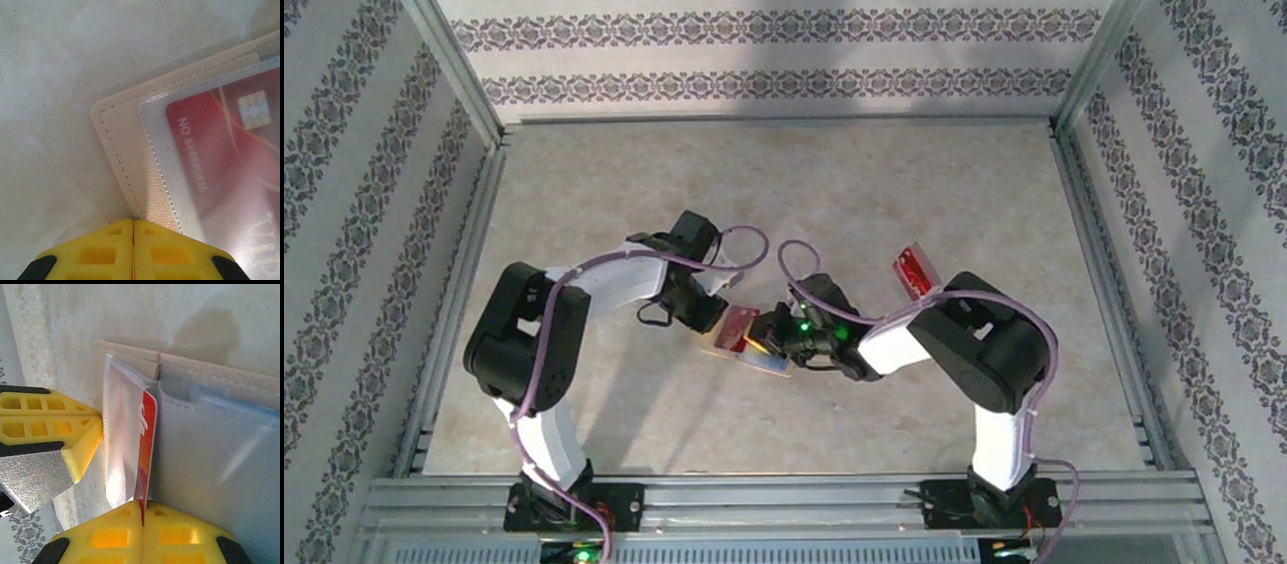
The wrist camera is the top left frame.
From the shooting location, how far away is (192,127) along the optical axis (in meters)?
0.084

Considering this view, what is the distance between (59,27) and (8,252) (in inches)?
3.28

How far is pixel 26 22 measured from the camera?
0.073 meters

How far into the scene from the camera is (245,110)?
8.2 centimetres

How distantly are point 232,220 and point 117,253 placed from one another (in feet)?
0.159

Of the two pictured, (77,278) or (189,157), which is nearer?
(77,278)

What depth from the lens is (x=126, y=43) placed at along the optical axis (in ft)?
0.257

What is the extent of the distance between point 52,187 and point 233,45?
80 mm

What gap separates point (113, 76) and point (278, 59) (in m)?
0.055

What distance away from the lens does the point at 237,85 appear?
3.19 inches

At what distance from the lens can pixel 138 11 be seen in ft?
0.252

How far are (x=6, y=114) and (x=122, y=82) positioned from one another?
40 millimetres

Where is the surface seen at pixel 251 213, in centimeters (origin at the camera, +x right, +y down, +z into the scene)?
(4.2, 2.7, 9.1)

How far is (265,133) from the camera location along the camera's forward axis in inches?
3.28

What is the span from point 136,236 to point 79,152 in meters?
0.034

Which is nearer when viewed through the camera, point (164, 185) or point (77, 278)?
point (77, 278)

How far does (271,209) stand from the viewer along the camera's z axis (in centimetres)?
9.0

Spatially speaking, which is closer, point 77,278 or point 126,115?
point 77,278

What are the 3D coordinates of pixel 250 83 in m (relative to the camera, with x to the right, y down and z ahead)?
(0.036, -0.019, 0.081)

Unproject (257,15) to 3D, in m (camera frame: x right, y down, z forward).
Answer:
(0.039, -0.042, 0.082)

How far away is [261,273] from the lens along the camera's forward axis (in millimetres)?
97
